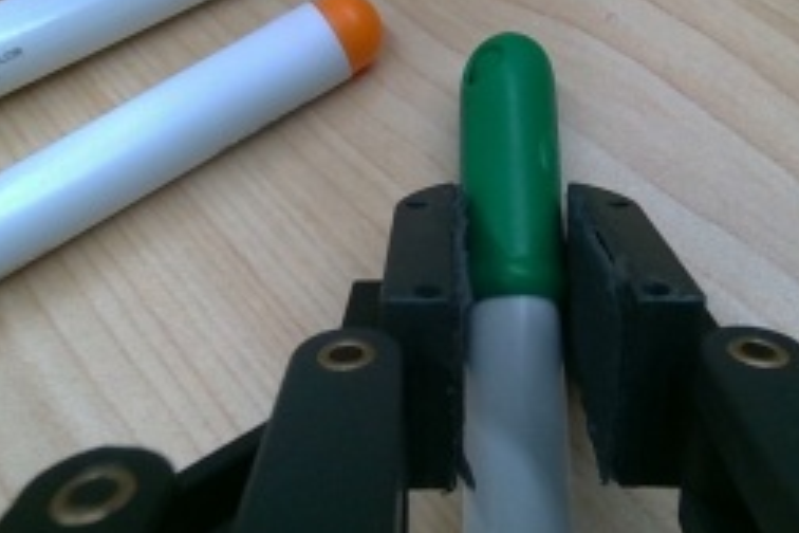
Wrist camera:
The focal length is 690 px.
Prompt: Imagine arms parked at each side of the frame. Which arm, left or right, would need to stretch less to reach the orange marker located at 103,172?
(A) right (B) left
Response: B

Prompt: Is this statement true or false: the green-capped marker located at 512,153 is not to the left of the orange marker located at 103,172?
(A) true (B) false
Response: A

